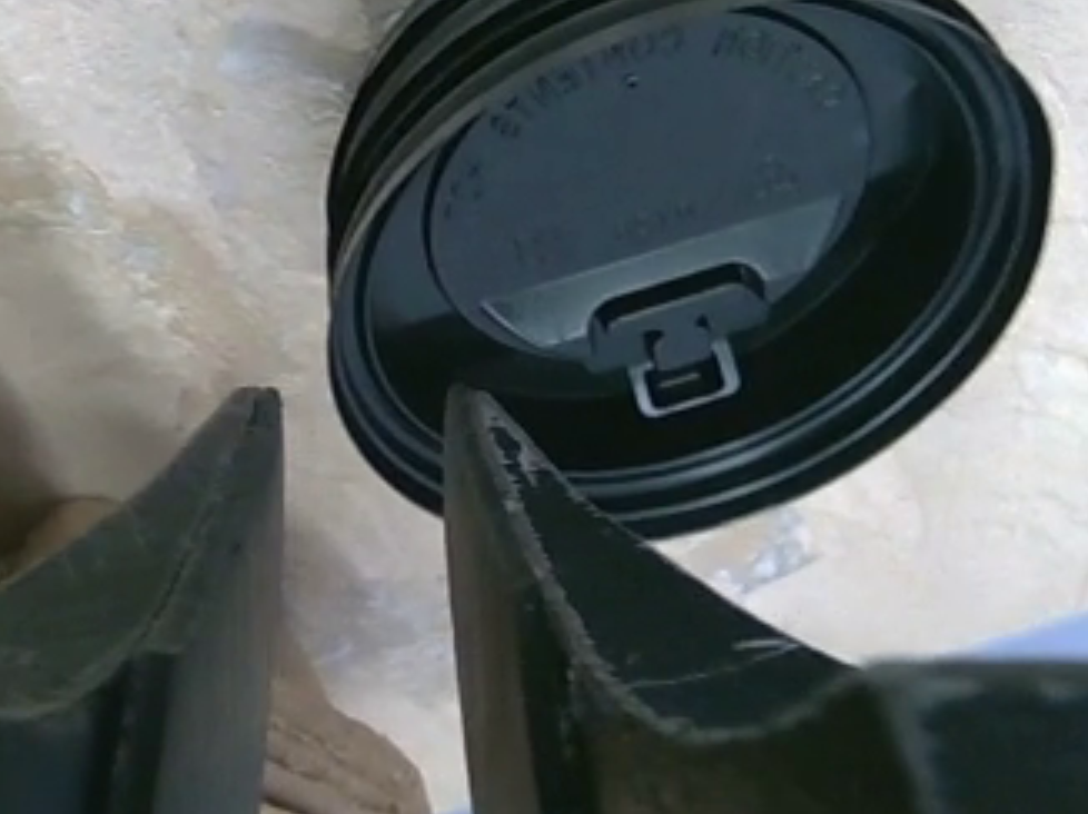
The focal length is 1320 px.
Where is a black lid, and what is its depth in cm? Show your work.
Pixel: (692, 185)
Endpoints: (328, 208), (1046, 208)
Span in pixels = 1046 − 328 = 718 px
Physical span ≈ 9.0 cm
Distance from the camera = focal length × physical span ÷ span in pixels = 1320 × 9.0 ÷ 718 = 16.5 cm
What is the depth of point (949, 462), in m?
0.26
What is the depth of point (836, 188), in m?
0.17
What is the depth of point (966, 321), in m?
0.17
